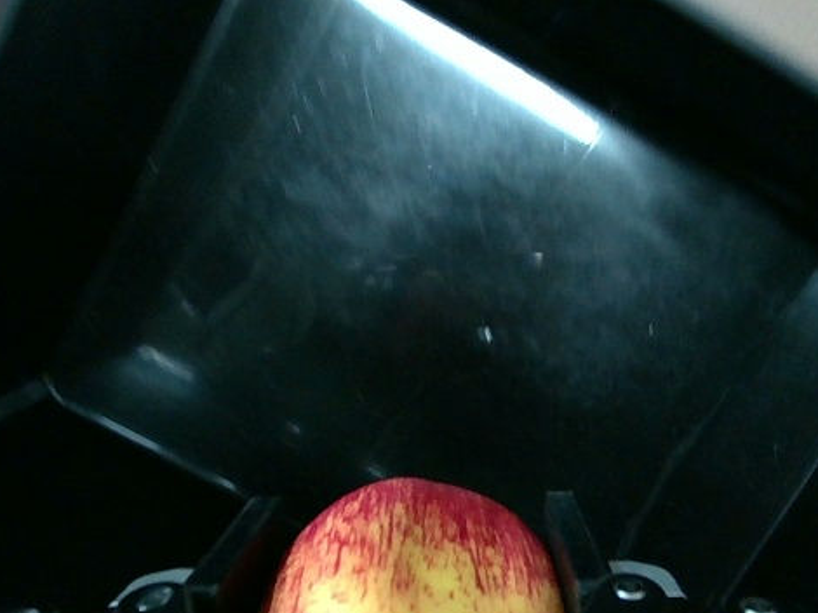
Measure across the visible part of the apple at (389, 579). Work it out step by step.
True size ≈ 5.3 cm
Edges: (275, 579), (556, 579)
Apparent size = 556 − 275 = 281 px
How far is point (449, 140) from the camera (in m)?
0.260
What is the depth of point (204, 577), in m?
0.122
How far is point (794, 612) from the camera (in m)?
0.102
